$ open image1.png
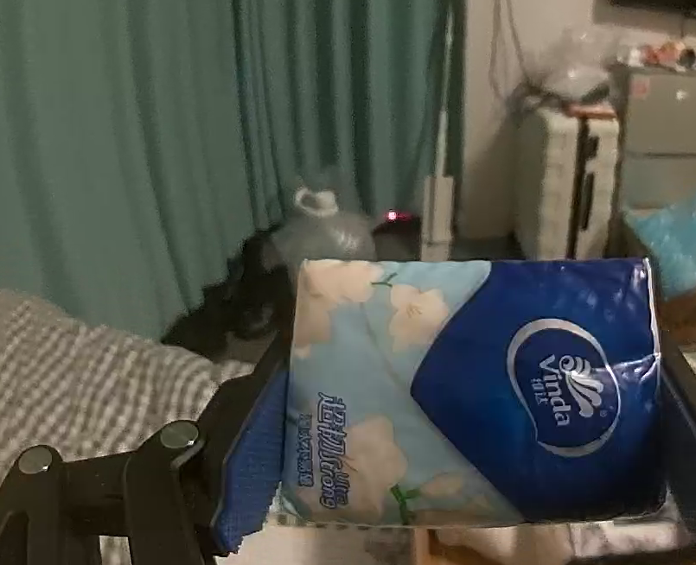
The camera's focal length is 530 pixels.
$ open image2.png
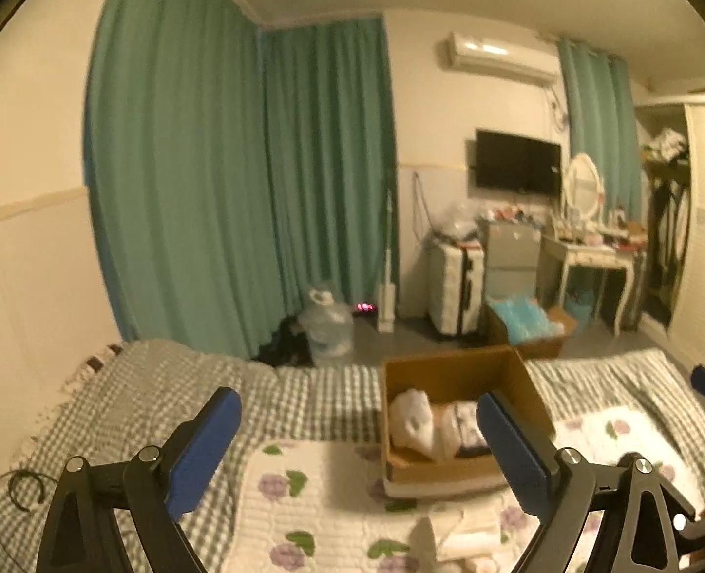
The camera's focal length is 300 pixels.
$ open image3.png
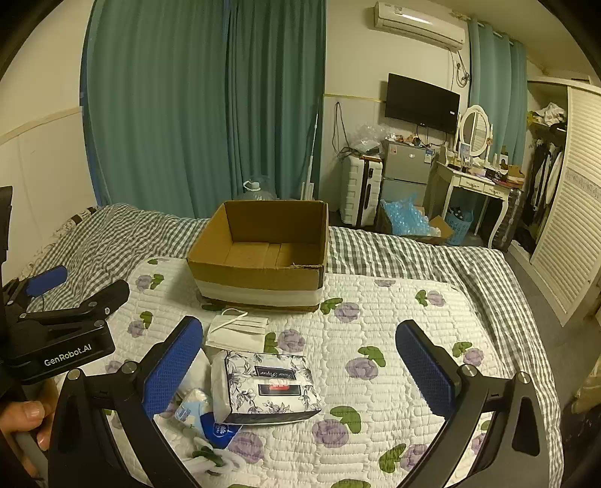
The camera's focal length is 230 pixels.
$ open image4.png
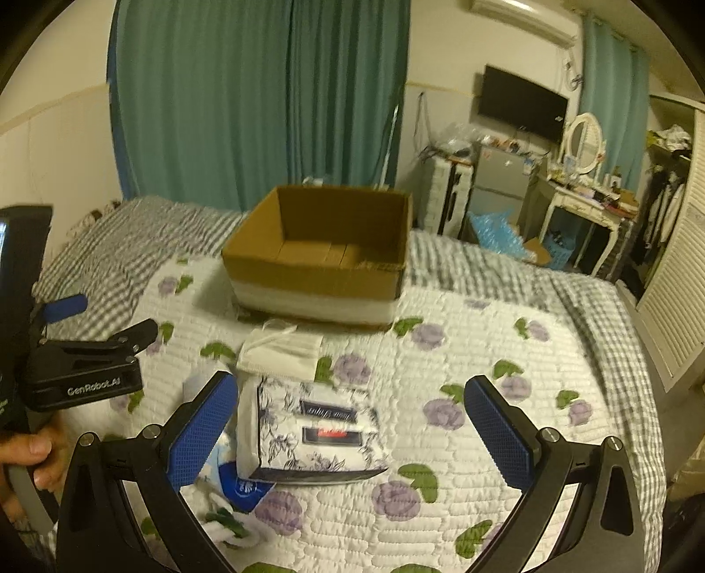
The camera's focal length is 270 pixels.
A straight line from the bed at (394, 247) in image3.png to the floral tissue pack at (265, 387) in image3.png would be 0.47 metres long.
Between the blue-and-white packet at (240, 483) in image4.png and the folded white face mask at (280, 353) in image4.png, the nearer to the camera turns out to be the blue-and-white packet.
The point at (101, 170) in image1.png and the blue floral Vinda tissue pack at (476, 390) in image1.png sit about 1.34 metres from each other.
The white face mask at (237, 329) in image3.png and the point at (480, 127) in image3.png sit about 2.55 metres from each other.
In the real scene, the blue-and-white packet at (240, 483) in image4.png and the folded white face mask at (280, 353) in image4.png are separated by 0.15 metres, point to point.
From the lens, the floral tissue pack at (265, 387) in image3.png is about 0.22 metres away.
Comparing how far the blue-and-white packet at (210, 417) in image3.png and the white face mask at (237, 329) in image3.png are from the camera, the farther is the white face mask.
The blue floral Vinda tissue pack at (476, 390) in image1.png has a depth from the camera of 0.09 metres.
